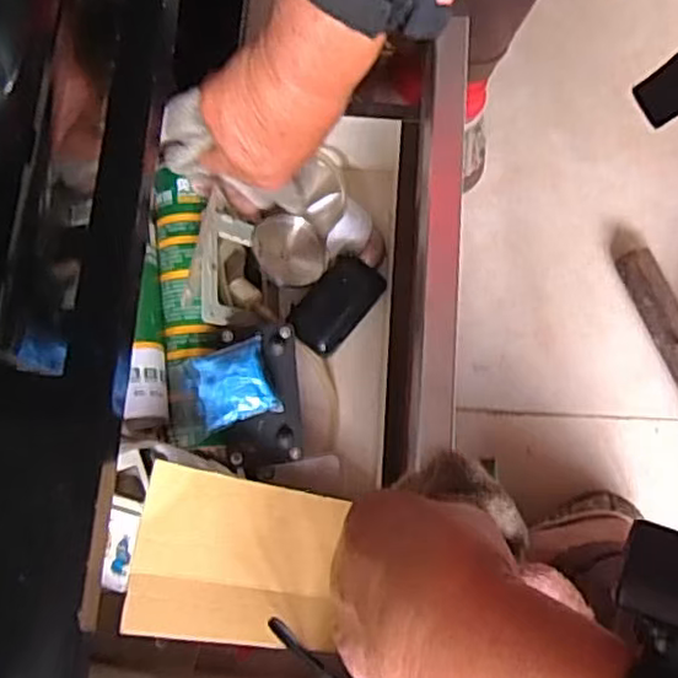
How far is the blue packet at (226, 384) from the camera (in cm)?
50.2
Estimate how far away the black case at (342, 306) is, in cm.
54.5
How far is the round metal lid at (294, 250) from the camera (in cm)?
55.5
